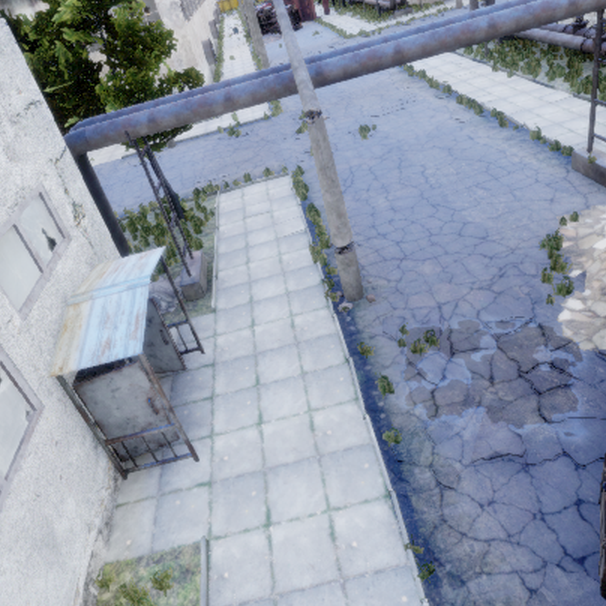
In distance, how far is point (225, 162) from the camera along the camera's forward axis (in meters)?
22.1

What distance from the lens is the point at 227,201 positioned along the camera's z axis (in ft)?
60.8

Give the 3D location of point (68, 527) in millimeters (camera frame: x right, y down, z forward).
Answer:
(-3557, 3306, 7606)

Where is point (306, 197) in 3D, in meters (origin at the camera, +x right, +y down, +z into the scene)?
(0.11, -3.90, 17.08)

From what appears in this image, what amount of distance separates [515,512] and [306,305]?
6.35 meters

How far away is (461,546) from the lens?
7579 mm

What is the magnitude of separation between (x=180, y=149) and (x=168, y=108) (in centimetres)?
1580

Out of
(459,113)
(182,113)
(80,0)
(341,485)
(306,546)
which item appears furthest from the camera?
(459,113)

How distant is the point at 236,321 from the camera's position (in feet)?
41.3

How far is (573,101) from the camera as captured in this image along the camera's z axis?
1878 centimetres

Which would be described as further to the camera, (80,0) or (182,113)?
(80,0)

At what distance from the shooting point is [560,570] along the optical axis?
7091 millimetres

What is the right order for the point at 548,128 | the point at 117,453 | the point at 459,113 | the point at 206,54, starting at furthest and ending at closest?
1. the point at 206,54
2. the point at 459,113
3. the point at 548,128
4. the point at 117,453

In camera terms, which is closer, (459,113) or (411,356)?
(411,356)

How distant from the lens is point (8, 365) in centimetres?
687

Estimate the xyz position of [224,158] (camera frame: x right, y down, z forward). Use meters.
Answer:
(-3.91, -7.17, 22.65)

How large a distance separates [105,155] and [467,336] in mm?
25275

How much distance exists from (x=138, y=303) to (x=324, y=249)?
713 centimetres

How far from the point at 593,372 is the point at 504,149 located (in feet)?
33.8

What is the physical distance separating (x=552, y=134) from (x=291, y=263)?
10.8 meters

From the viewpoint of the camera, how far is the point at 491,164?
1620 cm

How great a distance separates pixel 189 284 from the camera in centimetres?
1337

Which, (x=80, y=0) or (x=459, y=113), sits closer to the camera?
(x=80, y=0)
